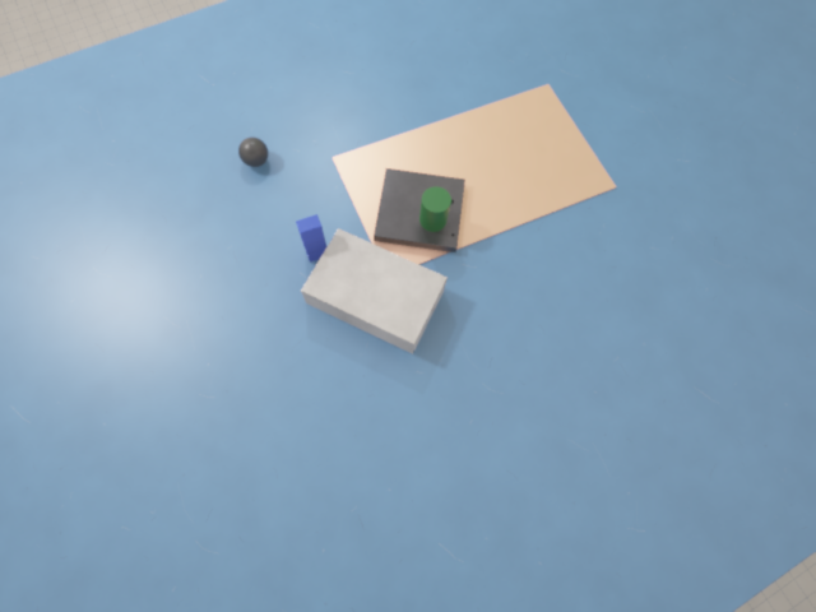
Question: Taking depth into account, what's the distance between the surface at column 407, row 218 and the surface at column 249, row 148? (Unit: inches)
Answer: 9.8

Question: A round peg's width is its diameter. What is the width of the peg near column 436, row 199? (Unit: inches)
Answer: 1.5

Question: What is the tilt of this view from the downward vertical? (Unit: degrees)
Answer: 20

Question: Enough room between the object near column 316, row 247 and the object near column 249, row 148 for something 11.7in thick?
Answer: No

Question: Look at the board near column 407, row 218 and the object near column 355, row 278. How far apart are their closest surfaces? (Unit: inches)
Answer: 0.9

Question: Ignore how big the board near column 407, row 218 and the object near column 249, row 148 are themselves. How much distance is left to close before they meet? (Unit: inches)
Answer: 6.9

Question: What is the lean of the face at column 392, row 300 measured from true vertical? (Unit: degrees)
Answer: 90

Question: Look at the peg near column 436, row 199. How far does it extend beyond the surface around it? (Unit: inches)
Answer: 2.1

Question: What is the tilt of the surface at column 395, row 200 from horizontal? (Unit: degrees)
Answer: 0

